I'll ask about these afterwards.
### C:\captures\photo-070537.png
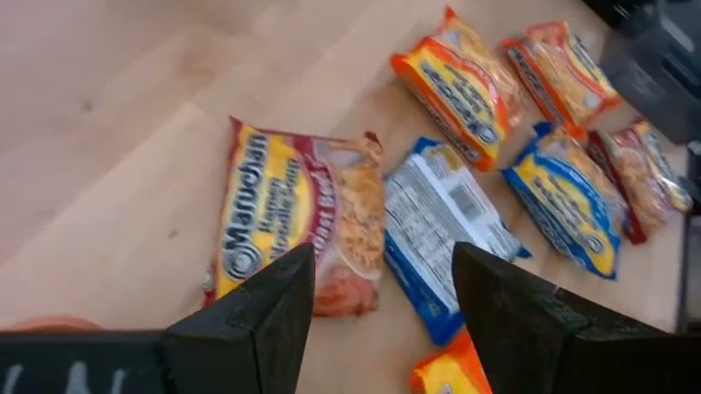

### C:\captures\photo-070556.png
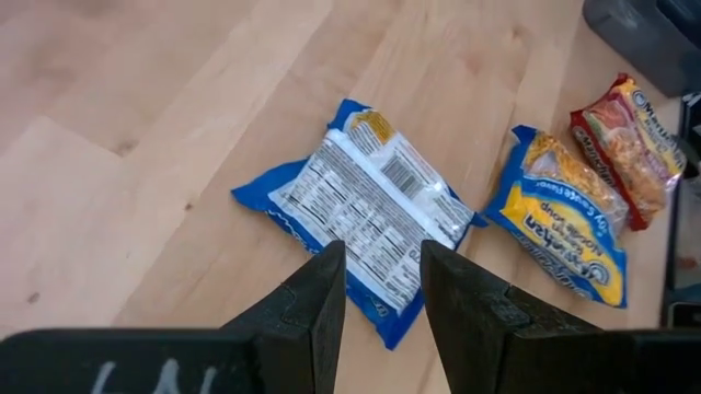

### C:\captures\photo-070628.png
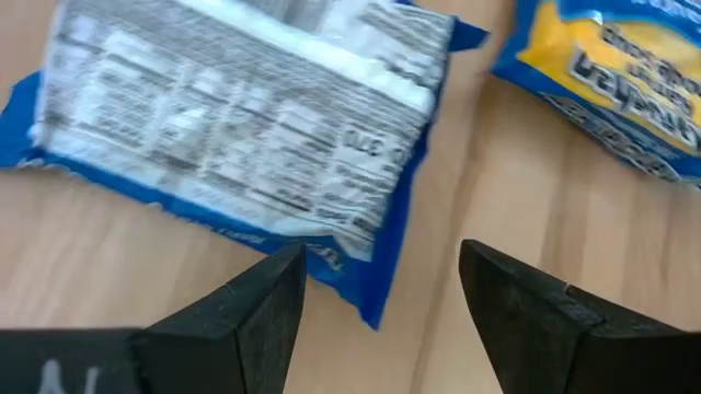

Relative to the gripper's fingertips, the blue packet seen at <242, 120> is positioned 1.6 inches to the left, 1.7 inches up and 0.3 inches forward.
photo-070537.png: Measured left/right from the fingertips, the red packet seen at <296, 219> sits 1.8 inches to the left.
